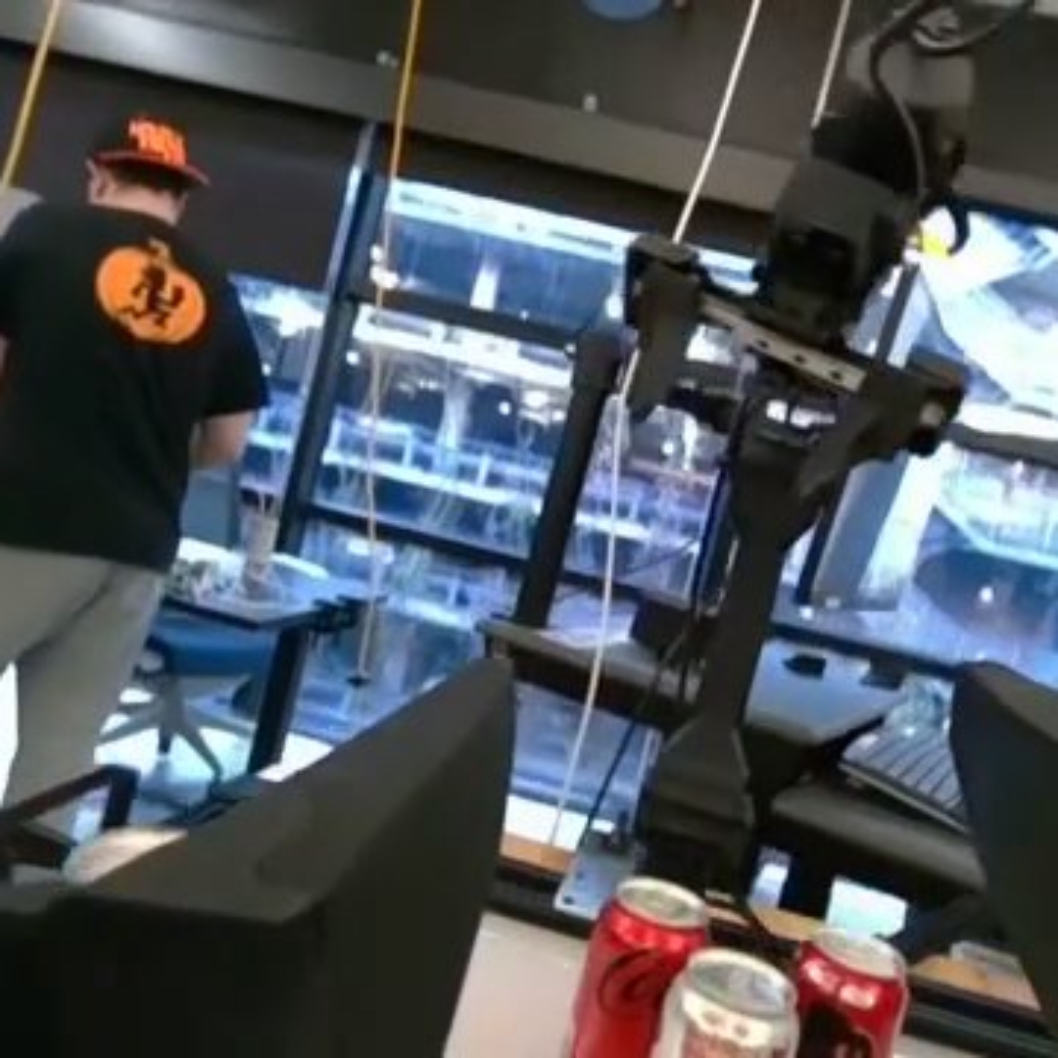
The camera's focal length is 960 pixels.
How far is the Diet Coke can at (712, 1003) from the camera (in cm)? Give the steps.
Actual size ≈ 6.2 cm
Endpoints: (665, 1003), (794, 1003)
Size in pixels = 794 − 665 = 129 px
Depth = focal length × actual size ÷ size in pixels = 960 × 6.2 ÷ 129 = 46.1 cm
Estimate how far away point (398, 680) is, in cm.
334.9
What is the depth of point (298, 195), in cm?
328.2
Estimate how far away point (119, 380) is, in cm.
154.5
